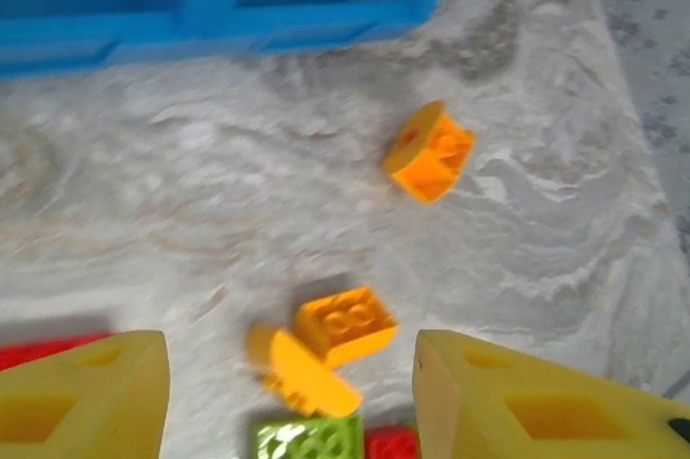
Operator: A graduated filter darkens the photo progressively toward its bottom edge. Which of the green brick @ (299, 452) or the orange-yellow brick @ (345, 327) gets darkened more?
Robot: the green brick
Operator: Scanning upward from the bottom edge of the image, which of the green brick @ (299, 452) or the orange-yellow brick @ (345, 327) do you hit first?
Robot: the green brick
